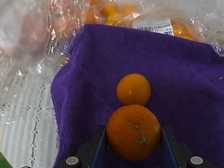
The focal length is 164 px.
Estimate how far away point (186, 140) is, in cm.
16.0
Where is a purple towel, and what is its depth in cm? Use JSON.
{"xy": [189, 73], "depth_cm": 22.0}
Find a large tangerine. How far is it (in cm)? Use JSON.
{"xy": [133, 131], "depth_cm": 10.4}
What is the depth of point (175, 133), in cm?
16.2
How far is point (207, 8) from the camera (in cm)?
23.2
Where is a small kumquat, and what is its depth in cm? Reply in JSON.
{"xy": [133, 88], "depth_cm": 15.1}
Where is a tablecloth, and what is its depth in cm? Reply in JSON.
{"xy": [11, 105], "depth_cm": 13.9}
